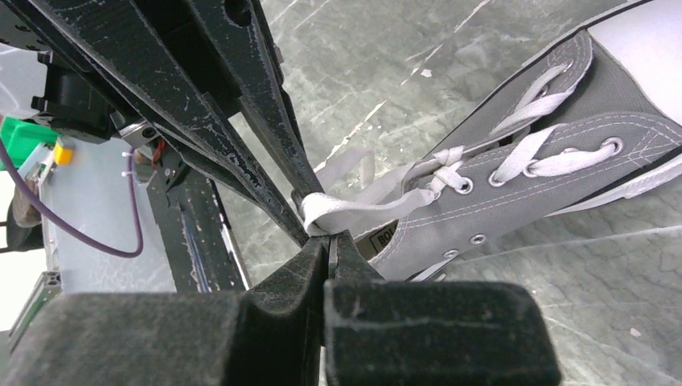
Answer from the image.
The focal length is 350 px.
If the camera were level and pointing due south, would the knot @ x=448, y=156 be toward the west or east?
Answer: west
If a tool must reach the knot from the side facing the shoe, is that left or right, from the camera's view?
Answer: right
The shoe sits toward which compass direction, west or east, if this photo was taken with the camera level and looking south?
Answer: west
